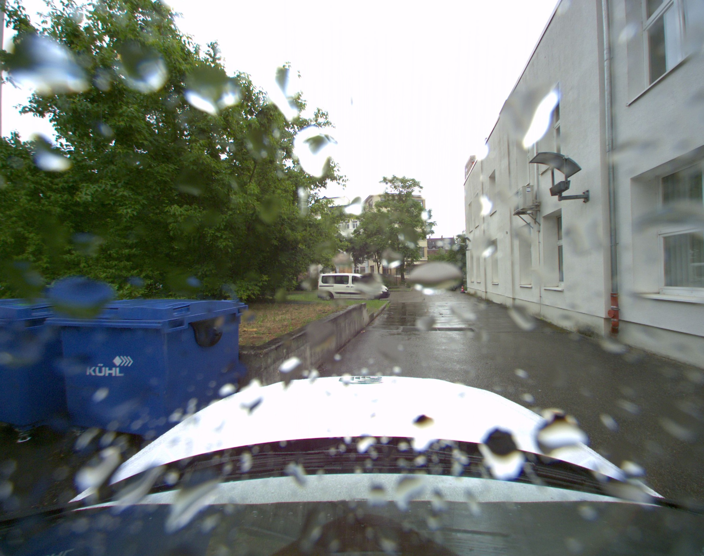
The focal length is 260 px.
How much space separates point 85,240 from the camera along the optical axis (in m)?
5.63

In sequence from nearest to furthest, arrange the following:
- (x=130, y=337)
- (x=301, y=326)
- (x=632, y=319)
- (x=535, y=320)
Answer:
(x=130, y=337), (x=301, y=326), (x=632, y=319), (x=535, y=320)

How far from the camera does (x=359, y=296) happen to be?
1704 centimetres

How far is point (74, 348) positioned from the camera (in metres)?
2.24

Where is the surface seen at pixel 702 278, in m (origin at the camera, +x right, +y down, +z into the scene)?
(5.62, 0.04, 4.29)

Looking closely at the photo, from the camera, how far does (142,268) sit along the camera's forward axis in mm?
5860

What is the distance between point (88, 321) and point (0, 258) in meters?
5.65

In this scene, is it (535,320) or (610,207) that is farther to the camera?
(535,320)

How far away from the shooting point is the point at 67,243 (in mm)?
5734

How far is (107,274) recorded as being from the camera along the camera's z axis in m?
5.03

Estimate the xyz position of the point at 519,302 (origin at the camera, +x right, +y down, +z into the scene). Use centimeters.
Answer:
(655, 104, 1062)

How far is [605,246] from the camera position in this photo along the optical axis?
5.82 m

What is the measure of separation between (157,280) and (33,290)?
218 cm

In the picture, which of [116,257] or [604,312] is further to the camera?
[604,312]

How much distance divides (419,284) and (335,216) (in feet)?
146

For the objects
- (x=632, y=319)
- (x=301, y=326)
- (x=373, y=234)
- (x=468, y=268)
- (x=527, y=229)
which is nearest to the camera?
(x=301, y=326)

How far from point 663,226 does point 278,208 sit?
7.50m

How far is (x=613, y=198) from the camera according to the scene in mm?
5583

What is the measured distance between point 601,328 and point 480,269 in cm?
1240

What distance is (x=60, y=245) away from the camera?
200 inches

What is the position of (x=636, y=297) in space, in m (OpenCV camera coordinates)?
(5.41, 0.40, 5.10)

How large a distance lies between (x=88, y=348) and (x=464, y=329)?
770cm

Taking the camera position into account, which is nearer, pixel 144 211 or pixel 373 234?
pixel 144 211
